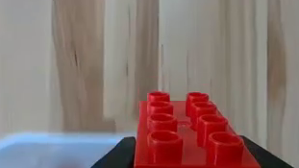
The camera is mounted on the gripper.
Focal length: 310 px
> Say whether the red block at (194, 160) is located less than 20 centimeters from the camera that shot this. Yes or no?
yes
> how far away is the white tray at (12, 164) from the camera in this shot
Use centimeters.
19.8 centimeters
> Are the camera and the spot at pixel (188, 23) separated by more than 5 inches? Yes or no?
yes
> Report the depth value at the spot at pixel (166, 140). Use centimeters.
8.3 centimeters
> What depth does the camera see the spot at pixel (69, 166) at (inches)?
9.7 inches
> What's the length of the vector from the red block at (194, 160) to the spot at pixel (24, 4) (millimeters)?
234 millimeters
